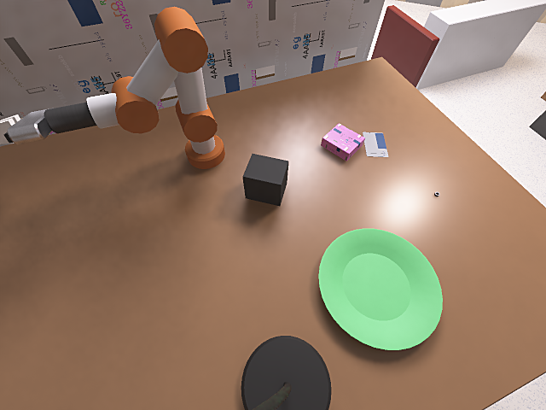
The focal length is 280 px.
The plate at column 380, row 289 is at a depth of 51 centimeters.
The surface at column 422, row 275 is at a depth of 51 centimeters.
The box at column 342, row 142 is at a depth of 68 centimeters.
